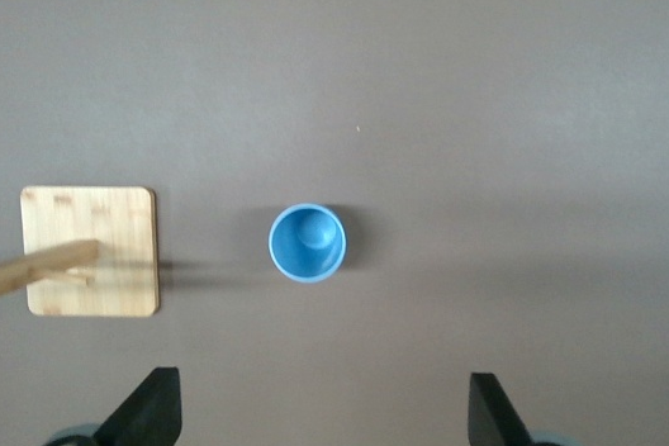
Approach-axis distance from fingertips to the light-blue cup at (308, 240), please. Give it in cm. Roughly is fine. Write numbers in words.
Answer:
Forty-four centimetres.
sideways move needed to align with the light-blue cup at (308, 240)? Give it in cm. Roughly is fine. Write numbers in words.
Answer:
Left by five centimetres.
